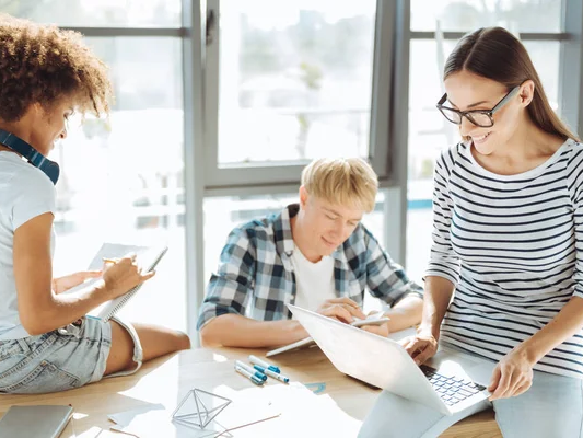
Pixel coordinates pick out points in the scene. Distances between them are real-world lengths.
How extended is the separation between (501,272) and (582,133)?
84.6 inches

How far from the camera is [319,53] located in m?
3.25

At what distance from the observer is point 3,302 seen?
1.67 meters

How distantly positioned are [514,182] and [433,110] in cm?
183

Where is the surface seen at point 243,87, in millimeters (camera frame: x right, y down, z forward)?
(-192, -526, 3163)

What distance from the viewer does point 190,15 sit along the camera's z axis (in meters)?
2.93

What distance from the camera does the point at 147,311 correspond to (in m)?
3.41

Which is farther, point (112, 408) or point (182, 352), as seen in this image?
point (182, 352)

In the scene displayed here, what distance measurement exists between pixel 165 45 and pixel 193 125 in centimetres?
33

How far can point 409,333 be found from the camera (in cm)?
211

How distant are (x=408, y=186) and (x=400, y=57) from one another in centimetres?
56

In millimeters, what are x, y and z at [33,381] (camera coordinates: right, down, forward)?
(-550, 346, 1686)

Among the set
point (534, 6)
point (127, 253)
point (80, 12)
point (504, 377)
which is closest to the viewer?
point (504, 377)

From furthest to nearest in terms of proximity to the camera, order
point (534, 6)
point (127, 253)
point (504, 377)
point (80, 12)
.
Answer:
point (534, 6) → point (80, 12) → point (127, 253) → point (504, 377)

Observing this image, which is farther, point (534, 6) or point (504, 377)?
point (534, 6)

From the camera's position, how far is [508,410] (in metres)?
1.57

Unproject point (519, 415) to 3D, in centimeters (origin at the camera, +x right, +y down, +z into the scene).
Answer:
(44, 38, 155)

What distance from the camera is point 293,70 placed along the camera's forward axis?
127 inches

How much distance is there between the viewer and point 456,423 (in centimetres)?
157

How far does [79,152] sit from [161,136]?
33cm

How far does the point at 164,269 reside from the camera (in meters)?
3.37

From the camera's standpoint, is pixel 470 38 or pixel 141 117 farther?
pixel 141 117

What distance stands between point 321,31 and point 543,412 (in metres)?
2.07
